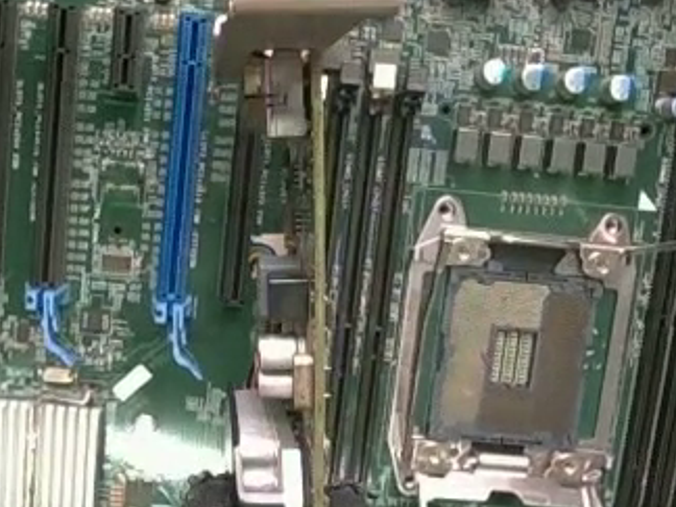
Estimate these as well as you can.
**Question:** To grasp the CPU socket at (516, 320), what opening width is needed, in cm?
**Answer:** Roughly 7.7 cm.

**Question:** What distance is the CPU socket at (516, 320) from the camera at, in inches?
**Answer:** Roughly 10.8 in.

